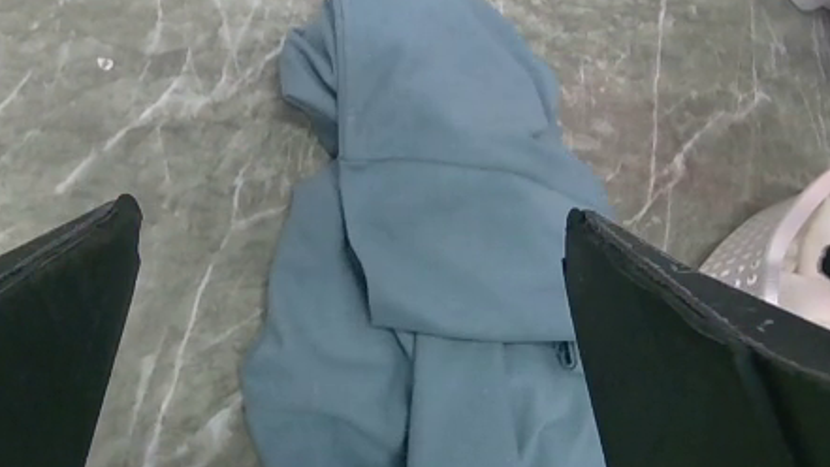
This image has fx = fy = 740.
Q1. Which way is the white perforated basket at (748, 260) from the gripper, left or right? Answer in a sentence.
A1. Relative to my fingers, the white perforated basket is on my right.

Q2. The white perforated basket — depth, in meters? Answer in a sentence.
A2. The camera is separated from the white perforated basket by 0.477 m.

